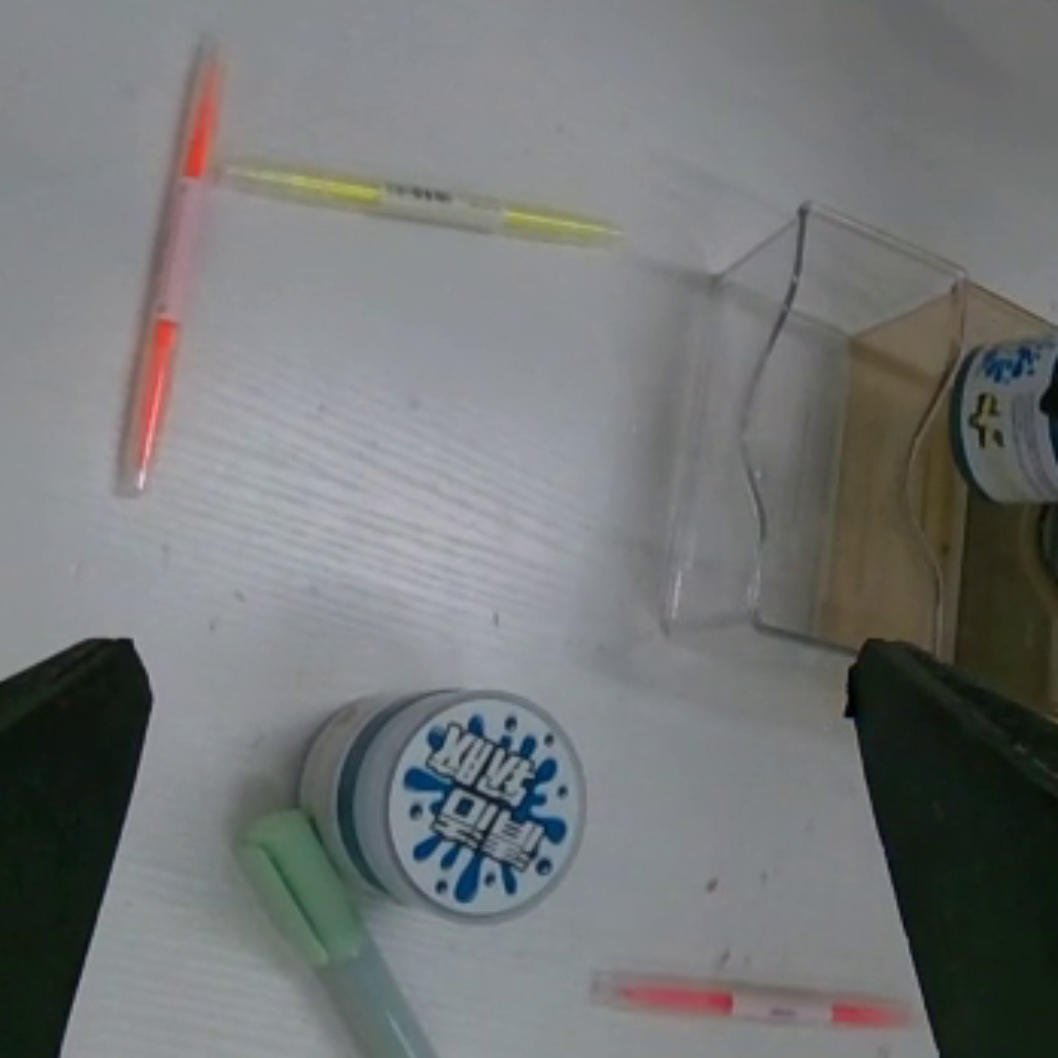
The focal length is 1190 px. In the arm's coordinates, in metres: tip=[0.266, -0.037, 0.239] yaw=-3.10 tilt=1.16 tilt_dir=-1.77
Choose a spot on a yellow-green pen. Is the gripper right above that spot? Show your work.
Yellow-green pen: pixel (421, 202)
Spot straight below the gripper: (140, 729)
Offset right in the image: about 0.084 m
Offset up in the image: about 0.185 m
Image right, in the arm's axes = (cos(yaw), sin(yaw)) = (cos(-3.10), sin(-3.10)) = (-0.999, -0.042)
Image up, in the arm's axes = (-sin(yaw), cos(yaw)) = (0.042, -0.999)
Move = offset right * image right + offset up * image up = 0.084 * (-0.999, -0.042) + 0.185 * (0.042, -0.999) = (-0.076, -0.188) m
New position = tip + move = (0.266, -0.037) + (-0.076, -0.188) = (0.190, -0.225) m
Length of the move = sqrt((-0.076)^2 + (-0.188)^2) = 0.203 m
Lined up (within 0.02 m)? 0.203 >= 0.02, so no
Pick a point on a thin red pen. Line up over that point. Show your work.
Thin red pen: pixel (749, 1001)
Spot straight below the gripper: (140, 729)
Offset right in the image: about 0.227 m
Offset up in the image: about -0.098 m
Image right, in the arm's axes = (cos(yaw), sin(yaw)) = (cos(-3.10), sin(-3.10)) = (-0.999, -0.042)
Image up, in the arm's axes = (-sin(yaw), cos(yaw)) = (0.042, -0.999)
Move = offset right * image right + offset up * image up = 0.227 * (-0.999, -0.042) + (-0.098) * (0.042, -0.999) = (-0.231, 0.088) m
New position = tip + move = (0.266, -0.037) + (-0.231, 0.088) = (0.035, 0.051) m
Length of the move = sqrt((-0.231)^2 + 0.088^2) = 0.247 m
Already lined up (within 0.02 m)? 0.247 >= 0.02, so no
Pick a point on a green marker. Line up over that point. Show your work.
Green marker: pixel (357, 977)
Spot straight below the gripper: (140, 729)
Offset right in the image: about 0.069 m
Offset up in the image: about -0.075 m
Image right, in the arm's axes = (cos(yaw), sin(yaw)) = (cos(-3.10), sin(-3.10)) = (-0.999, -0.042)
Image up, in the arm's axes = (-sin(yaw), cos(yaw)) = (0.042, -0.999)
Move = offset right * image right + offset up * image up = 0.069 * (-0.999, -0.042) + (-0.075) * (0.042, -0.999) = (-0.072, 0.072) m
New position = tip + move = (0.266, -0.037) + (-0.072, 0.072) = (0.194, 0.035) m
Length of the move = sqrt((-0.072)^2 + 0.072^2) = 0.102 m
Already lined up (within 0.02 m)? 0.102 >= 0.02, so no
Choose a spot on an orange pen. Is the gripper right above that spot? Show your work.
Orange pen: pixel (165, 278)
Spot straight below the gripper: (140, 729)
Offset right in the image: about -0.002 m
Offset up in the image: about 0.139 m
Image right, in the arm's axes = (cos(yaw), sin(yaw)) = (cos(-3.10), sin(-3.10)) = (-0.999, -0.042)
Image up, in the arm's axes = (-sin(yaw), cos(yaw)) = (0.042, -0.999)
Move = offset right * image right + offset up * image up = -0.002 * (-0.999, -0.042) + 0.139 * (0.042, -0.999) = (0.008, -0.139) m
New position = tip + move = (0.266, -0.037) + (0.008, -0.139) = (0.274, -0.176) m
Length of the move = sqrt(0.008^2 + (-0.139)^2) = 0.139 m
Lined up (within 0.02 m)? 0.139 >= 0.02, so no
